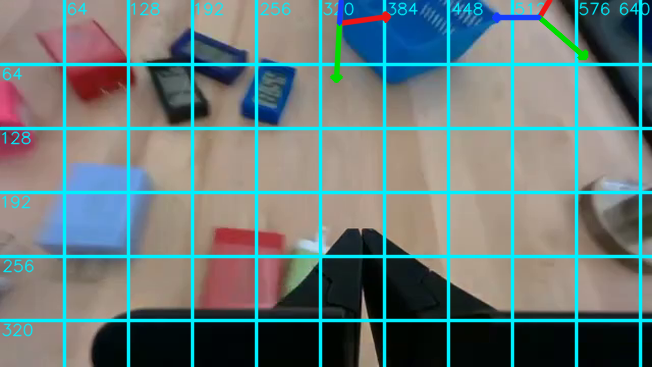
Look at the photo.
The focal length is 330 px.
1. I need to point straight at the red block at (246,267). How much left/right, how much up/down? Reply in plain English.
The alignment correction needed for the red block at (246,267) in the gripper's own frame is 5.9 cm left and 5.8 cm down.
